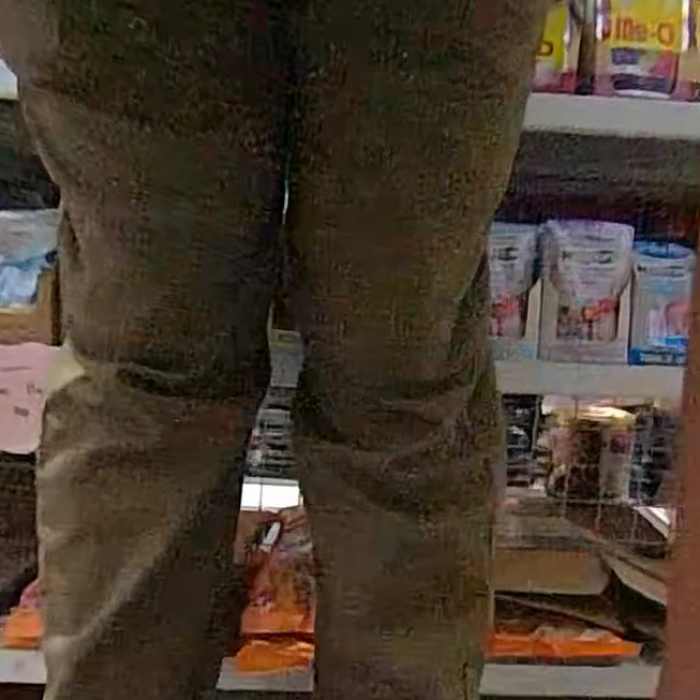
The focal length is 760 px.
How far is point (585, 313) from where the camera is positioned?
731 millimetres

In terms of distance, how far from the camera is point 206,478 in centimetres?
56.6

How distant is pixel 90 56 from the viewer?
49.6cm

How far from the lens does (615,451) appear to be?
4.168ft

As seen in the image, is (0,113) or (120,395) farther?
(0,113)

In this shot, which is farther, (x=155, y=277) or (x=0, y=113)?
(x=0, y=113)

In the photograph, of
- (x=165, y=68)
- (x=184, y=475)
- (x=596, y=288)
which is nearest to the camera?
(x=165, y=68)

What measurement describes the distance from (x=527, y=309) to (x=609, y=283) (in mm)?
81

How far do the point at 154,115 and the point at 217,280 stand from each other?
0.11 meters

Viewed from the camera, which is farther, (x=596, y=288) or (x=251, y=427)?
(x=596, y=288)

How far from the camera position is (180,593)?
0.56 metres

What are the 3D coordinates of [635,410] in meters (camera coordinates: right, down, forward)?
(0.492, 0.103, 1.273)

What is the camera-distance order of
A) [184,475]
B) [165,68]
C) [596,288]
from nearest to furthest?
[165,68] < [184,475] < [596,288]

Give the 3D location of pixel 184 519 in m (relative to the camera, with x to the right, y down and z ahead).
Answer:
(-0.121, 0.125, 0.562)

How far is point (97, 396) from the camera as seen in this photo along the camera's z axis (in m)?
0.54

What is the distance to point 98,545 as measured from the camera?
53.8 cm

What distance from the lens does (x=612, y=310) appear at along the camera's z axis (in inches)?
28.59

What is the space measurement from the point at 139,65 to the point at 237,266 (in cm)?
13.7

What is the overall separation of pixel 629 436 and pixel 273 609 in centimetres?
76.7

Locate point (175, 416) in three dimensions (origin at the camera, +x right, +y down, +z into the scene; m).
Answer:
(-0.124, 0.048, 0.556)

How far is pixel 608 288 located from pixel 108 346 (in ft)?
1.50

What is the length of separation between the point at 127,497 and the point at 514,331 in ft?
1.29

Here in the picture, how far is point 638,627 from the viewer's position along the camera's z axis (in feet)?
2.42
